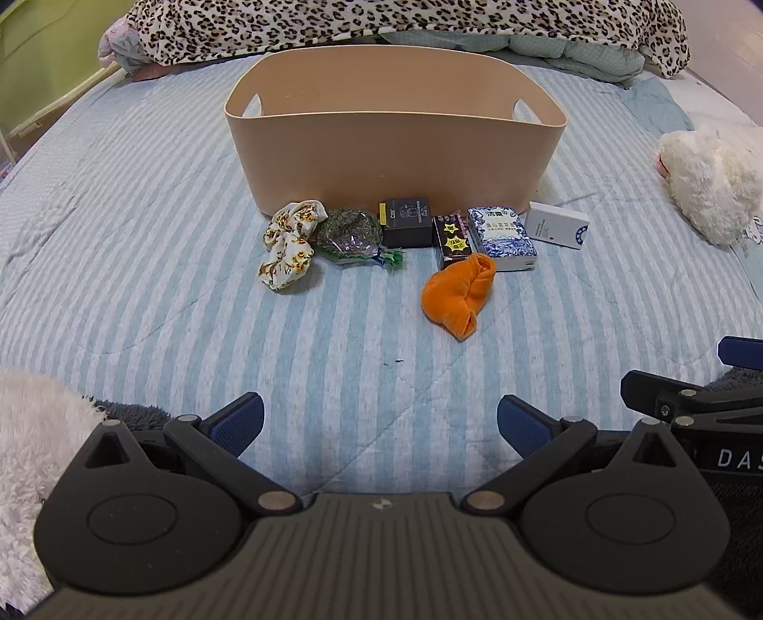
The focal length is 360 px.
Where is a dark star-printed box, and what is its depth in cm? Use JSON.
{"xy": [450, 238], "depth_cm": 27.1}
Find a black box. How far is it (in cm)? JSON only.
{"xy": [407, 222], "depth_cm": 27.6}
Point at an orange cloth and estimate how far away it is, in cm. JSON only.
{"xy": [458, 295], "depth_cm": 24.1}
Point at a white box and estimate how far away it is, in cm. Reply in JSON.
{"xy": [558, 224], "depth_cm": 28.5}
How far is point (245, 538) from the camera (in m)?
0.048
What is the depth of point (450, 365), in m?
0.238
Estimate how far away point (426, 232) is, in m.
0.279
